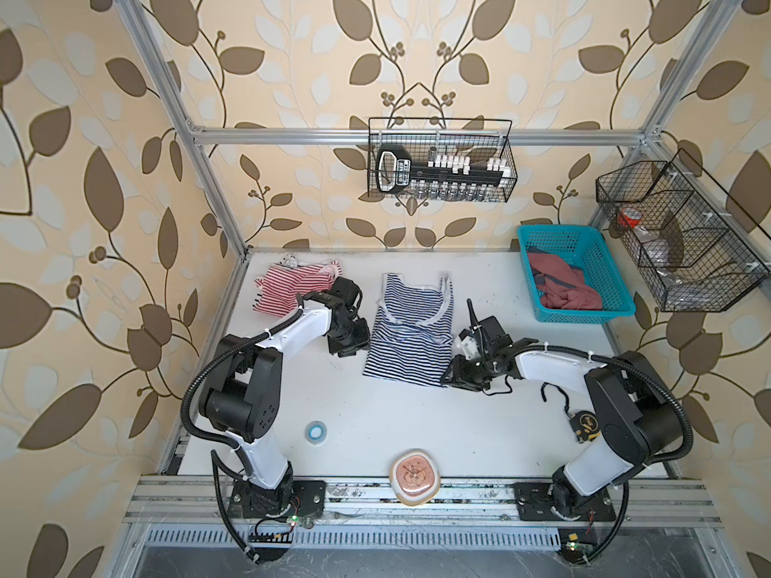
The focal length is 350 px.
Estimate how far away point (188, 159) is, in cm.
96.6
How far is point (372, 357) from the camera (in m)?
0.951
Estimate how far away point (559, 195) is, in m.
1.097
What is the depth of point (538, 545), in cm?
71.1
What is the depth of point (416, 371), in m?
0.933
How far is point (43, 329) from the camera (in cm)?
56.5
